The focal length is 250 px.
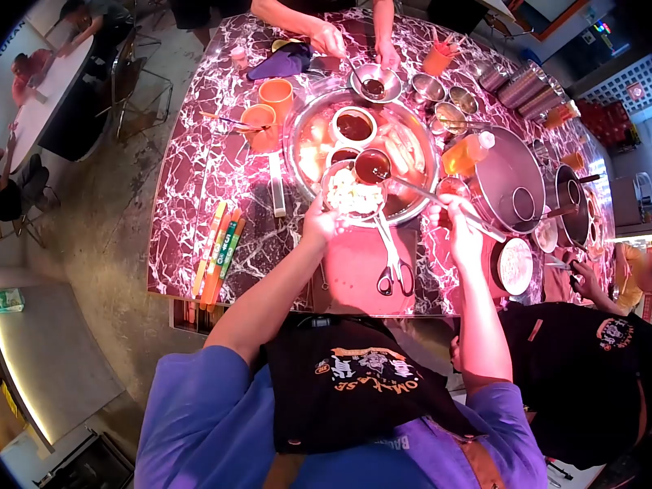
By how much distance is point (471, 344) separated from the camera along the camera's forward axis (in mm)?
352

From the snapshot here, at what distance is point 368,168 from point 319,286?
1.001 feet

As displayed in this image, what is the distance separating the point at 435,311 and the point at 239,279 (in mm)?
548

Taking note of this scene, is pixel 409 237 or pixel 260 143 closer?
pixel 260 143

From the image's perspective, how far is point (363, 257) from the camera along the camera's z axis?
63.3 centimetres

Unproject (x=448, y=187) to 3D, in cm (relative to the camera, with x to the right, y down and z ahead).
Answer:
(36.2, -17.2, 66.7)

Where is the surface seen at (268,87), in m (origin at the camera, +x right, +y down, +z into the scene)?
(-0.143, -0.396, 0.526)

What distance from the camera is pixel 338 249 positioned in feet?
2.061

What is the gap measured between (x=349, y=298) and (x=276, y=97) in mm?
541

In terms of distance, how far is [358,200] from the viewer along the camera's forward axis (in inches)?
22.15

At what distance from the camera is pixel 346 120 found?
0.690 metres

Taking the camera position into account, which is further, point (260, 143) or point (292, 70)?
point (292, 70)

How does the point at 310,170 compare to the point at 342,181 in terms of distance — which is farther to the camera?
the point at 310,170

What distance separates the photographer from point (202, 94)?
2.077ft

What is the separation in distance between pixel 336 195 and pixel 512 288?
0.639m

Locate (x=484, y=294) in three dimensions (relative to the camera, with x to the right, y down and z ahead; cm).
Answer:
(26.8, 8.1, 35.4)

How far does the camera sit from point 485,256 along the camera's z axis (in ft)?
2.230

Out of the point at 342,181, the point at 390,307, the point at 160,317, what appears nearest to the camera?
the point at 342,181

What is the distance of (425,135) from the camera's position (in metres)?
0.683

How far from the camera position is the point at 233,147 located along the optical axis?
2.059ft

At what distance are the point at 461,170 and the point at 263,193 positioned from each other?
1.884 feet

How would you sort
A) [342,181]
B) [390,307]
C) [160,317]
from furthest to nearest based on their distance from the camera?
[160,317] > [390,307] > [342,181]

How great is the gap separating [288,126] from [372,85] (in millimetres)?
259
